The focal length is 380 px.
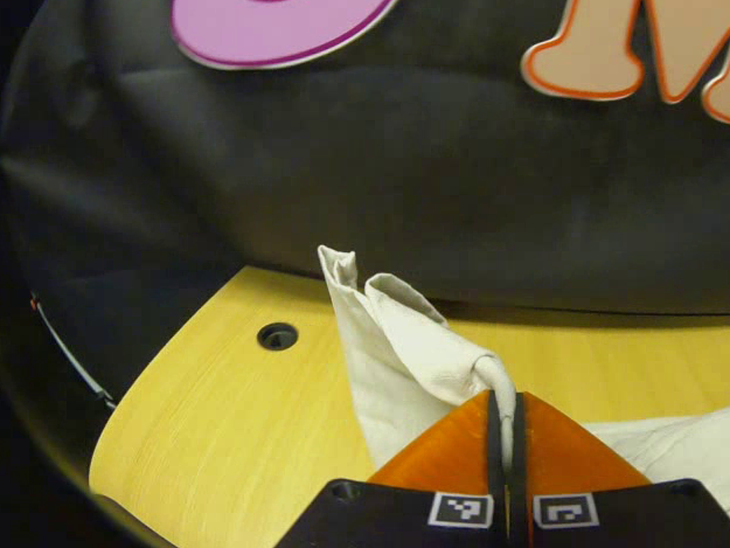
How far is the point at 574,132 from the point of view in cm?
23.9

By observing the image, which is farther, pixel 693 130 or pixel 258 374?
pixel 258 374

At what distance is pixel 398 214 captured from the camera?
0.349 metres

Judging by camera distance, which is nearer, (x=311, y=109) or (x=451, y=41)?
(x=451, y=41)

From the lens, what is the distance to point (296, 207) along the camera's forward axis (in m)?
0.378

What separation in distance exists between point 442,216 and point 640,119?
204 millimetres

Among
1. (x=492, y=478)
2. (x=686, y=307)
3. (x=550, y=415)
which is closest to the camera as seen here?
(x=492, y=478)

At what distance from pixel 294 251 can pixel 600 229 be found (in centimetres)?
33.3

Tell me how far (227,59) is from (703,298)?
1.965ft

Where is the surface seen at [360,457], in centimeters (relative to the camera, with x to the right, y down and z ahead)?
(-2.1, 18.4, 30.3)

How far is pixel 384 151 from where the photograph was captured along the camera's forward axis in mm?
302

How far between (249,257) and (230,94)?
0.801ft

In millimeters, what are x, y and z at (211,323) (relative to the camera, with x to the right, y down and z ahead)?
(-205, 74, 456)

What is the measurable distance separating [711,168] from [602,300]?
21.0cm

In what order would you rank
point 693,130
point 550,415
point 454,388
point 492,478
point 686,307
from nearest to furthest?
point 492,478 < point 550,415 < point 454,388 < point 693,130 < point 686,307

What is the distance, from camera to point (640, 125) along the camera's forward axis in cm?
21.4

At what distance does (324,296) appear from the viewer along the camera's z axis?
1.610 feet

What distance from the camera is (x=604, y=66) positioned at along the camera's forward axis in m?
0.191

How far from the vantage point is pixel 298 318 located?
0.458 m

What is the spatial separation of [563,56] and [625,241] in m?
0.213

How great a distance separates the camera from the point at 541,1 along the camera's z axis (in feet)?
0.566

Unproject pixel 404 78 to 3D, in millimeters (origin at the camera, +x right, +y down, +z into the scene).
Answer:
(19, -165, 249)

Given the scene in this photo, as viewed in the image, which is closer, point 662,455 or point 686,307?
point 662,455
